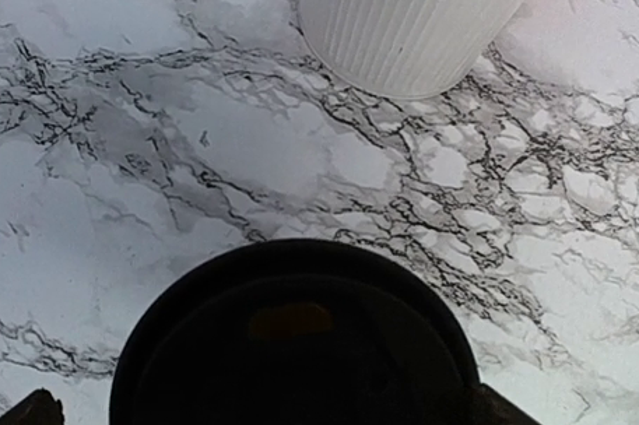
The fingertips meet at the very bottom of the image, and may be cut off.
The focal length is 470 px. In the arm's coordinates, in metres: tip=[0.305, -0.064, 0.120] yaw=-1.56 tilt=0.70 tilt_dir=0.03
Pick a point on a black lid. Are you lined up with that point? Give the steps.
Black lid: pixel (298, 368)
Going straight down, the gripper lands at: (260, 419)
Offset right in the picture: about 0.008 m
Offset up in the picture: about 0.012 m
Picture right, in the arm's axes = (cos(yaw), sin(yaw)) = (cos(-1.56), sin(-1.56)) = (0.011, -1.000)
Picture up, in the arm's axes = (-sin(yaw), cos(yaw)) = (1.000, 0.011)
Move = offset right * picture right + offset up * picture up = 0.008 * (0.011, -1.000) + 0.012 * (1.000, 0.011) = (0.012, -0.008) m
New position = tip + move = (0.305, -0.064) + (0.012, -0.008) = (0.317, -0.072) m
Distance to move = sqrt(0.012^2 + (-0.008)^2) = 0.014 m
Lined up (within 0.02 m)? 0.014 < 0.02, so yes
